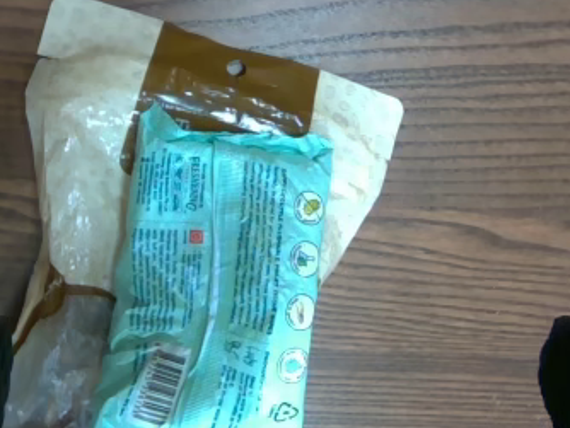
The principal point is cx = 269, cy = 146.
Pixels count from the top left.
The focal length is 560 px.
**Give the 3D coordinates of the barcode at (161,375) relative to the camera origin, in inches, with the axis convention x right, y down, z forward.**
(-1.5, 3.2, 7.8)

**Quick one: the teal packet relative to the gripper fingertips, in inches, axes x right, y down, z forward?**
(-0.9, 2.1, 4.0)

